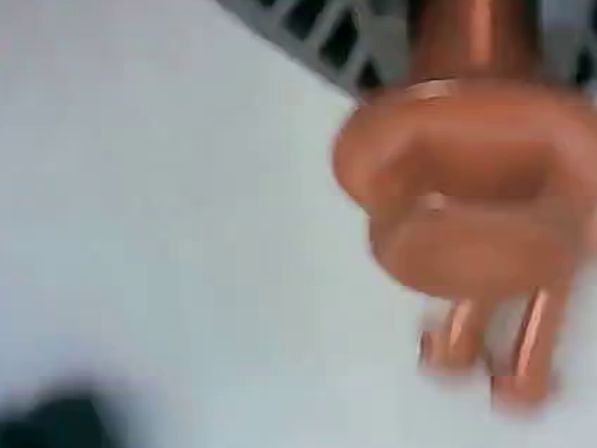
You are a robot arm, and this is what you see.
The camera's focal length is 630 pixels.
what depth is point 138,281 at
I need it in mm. 346 mm
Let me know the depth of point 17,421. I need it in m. 0.313 m
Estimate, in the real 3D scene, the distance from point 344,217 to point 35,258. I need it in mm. 171 mm
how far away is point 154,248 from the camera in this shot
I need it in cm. 35.2 cm
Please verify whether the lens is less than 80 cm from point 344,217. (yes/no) Yes
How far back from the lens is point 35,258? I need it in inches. 13.8 in
